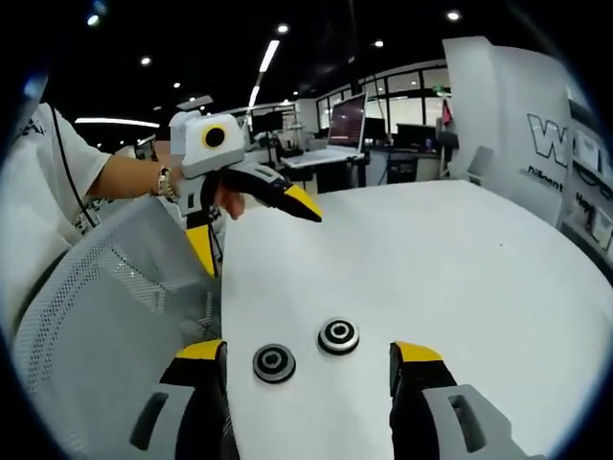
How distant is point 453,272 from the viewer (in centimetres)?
27.5

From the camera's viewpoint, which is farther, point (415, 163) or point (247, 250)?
point (415, 163)

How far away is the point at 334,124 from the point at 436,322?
0.86 metres

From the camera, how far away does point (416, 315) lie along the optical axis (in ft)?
0.72

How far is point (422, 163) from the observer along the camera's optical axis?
1912 millimetres

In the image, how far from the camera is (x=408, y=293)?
10.06 inches

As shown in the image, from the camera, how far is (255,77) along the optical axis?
2.98 m

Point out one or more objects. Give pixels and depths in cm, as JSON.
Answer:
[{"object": "wheels", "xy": [274, 362], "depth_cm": 17.2}]

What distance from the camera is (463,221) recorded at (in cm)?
42.7

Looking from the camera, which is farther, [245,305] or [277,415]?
[245,305]

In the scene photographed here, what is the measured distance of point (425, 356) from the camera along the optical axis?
2.90 inches

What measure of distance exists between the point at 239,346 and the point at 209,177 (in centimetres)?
20.2

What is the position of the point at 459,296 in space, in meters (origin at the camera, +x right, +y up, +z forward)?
(0.221, -0.077, 0.231)

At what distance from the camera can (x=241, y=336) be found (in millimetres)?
220

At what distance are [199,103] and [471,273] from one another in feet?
16.99

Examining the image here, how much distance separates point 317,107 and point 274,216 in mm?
5174

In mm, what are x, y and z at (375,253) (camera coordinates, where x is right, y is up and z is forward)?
(119, -16, 346)

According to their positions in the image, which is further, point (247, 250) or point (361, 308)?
point (247, 250)
